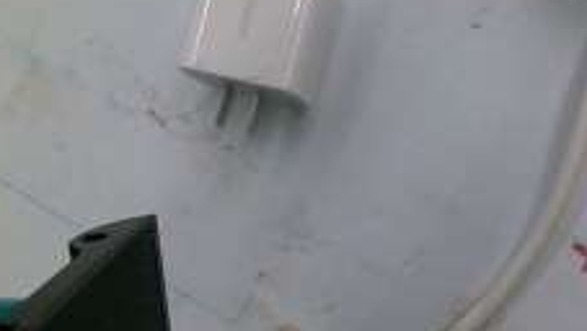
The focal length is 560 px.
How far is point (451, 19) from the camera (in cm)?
20.8
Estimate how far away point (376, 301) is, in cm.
21.3
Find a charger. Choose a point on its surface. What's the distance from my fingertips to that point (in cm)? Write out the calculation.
Where the fingertips would meet: at (399, 272), depth ~ 11.4 cm
Charger: at (265, 6), depth ~ 19.1 cm
Ahead = object depth - fingertip depth = 19.1 - 11.4 = 7.7 cm
Right of the fingertips ~ -3.9 cm
Down from the fingertips ~ -8.6 cm
Straight-line distance = sqrt(ahead**2 + right**2 + down**2) = sqrt(7.7**2 + (-3.9)**2 + (-8.6)**2) = 12.2 cm
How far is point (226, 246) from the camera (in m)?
0.22
